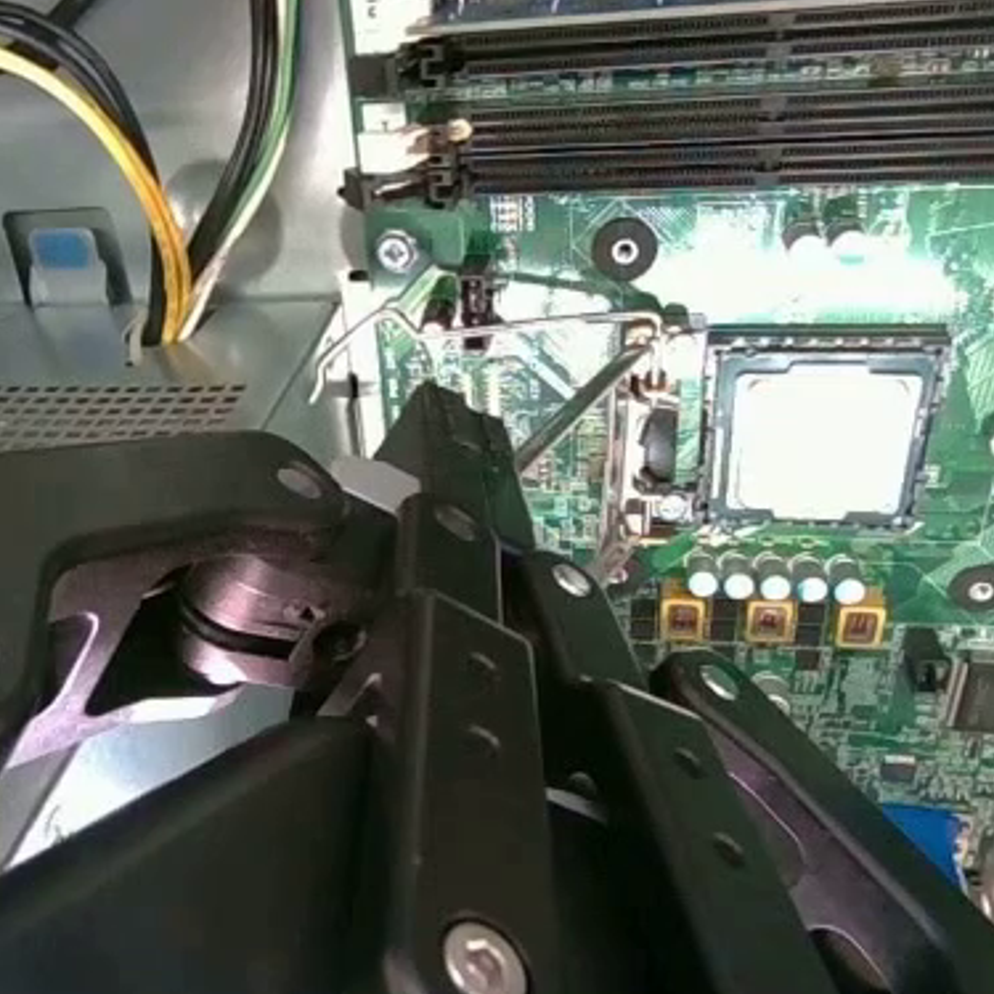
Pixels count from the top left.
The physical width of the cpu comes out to 4 cm.
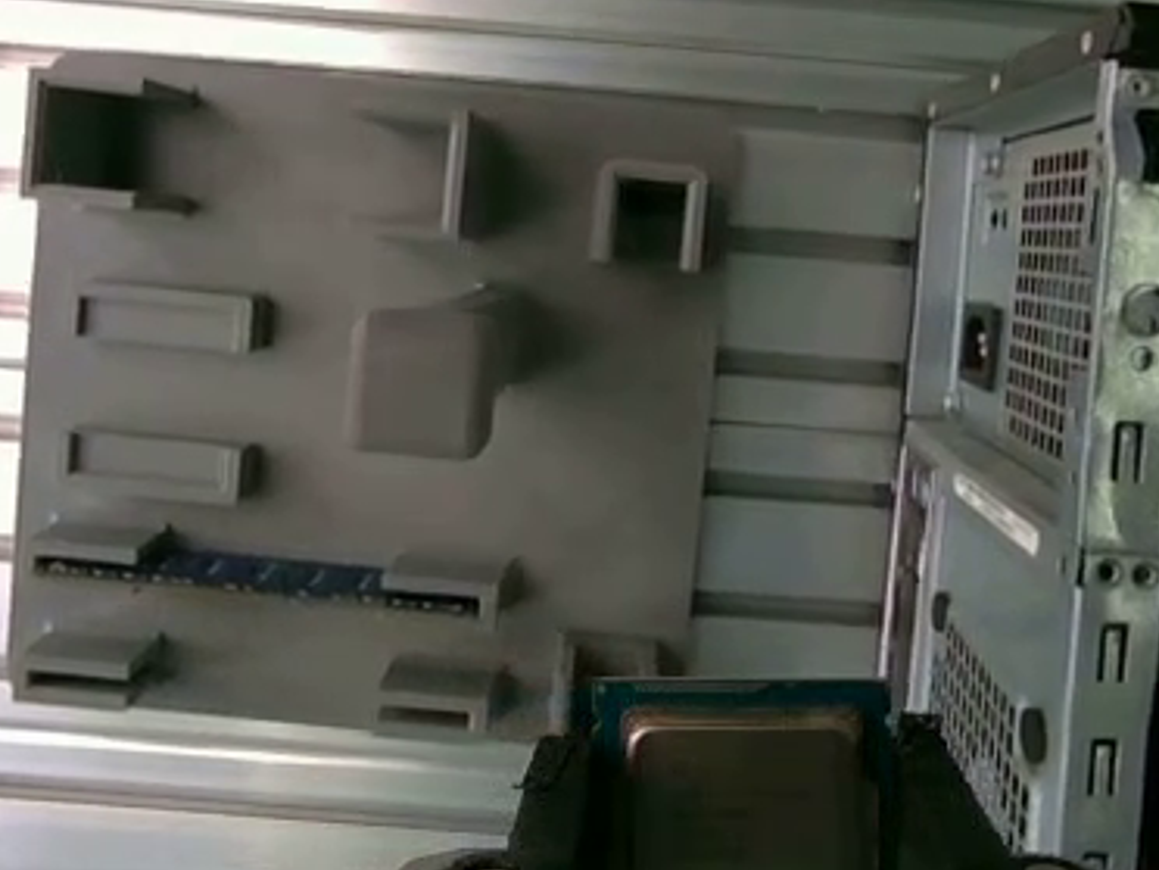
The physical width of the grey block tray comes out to 22 cm.
